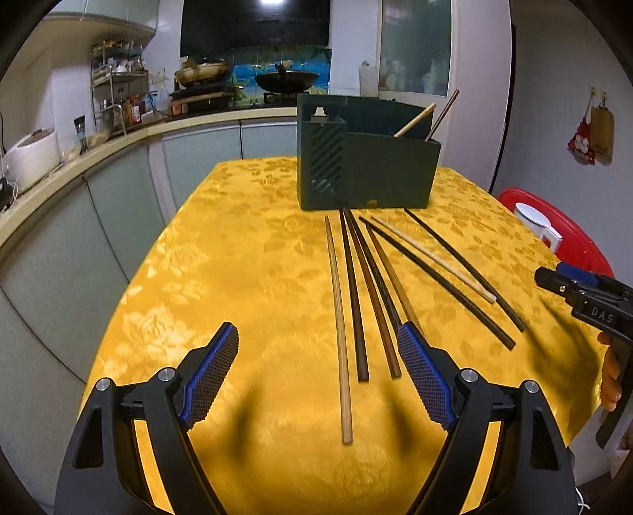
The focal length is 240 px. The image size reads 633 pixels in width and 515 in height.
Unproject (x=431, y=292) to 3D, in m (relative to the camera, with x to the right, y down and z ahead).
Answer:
(0.113, 0.029, 0.221)

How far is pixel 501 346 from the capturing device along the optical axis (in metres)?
0.166

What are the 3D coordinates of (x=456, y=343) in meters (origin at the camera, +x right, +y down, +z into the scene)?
(0.119, 0.068, 0.174)

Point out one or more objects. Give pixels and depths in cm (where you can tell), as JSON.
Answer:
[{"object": "light wooden chopstick", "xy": [341, 329], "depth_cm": 18.8}, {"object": "kitchen counter", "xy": [79, 166]}, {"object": "dark brown chopstick", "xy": [354, 301], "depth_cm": 20.9}, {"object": "yellow tablecloth", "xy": [245, 254], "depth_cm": 25.9}, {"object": "dark green utensil holder", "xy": [368, 159], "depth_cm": 30.1}]

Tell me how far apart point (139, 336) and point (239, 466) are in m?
0.137

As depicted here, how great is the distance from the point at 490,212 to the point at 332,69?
1.344 metres

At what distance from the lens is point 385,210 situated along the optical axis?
0.351 metres

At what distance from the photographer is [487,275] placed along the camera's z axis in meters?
0.244

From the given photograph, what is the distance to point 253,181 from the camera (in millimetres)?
431

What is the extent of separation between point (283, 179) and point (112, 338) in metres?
0.382

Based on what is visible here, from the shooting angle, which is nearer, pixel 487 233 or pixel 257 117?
pixel 487 233

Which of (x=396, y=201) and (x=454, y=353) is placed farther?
(x=396, y=201)

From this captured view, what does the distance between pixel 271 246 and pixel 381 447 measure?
0.225 metres

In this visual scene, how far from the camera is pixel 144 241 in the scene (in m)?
0.855

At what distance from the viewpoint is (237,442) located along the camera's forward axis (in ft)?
0.375

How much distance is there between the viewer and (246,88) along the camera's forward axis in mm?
1152

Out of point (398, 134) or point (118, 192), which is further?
point (118, 192)

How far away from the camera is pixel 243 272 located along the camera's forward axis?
0.775ft
